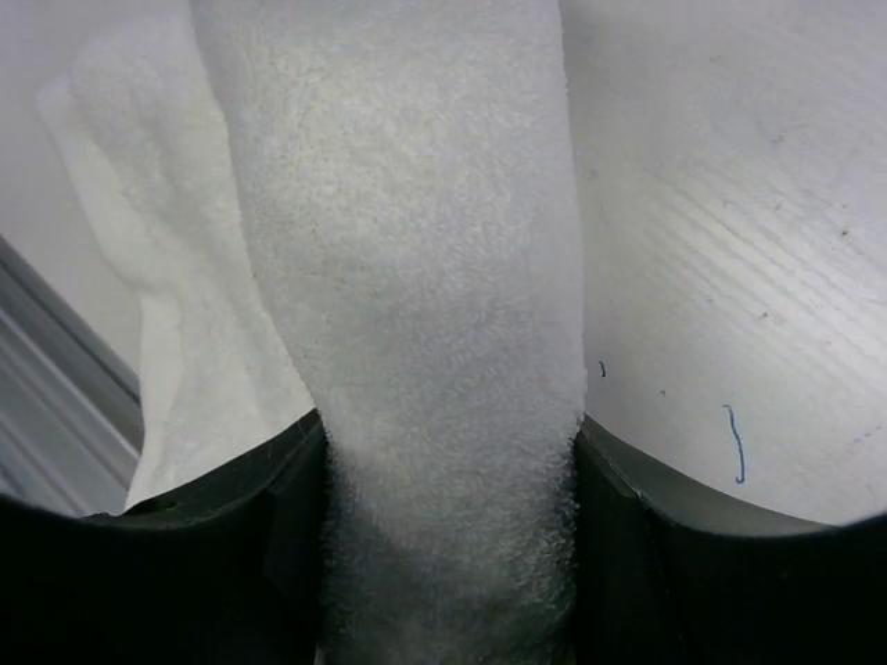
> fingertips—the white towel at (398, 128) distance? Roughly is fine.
~8 centimetres.
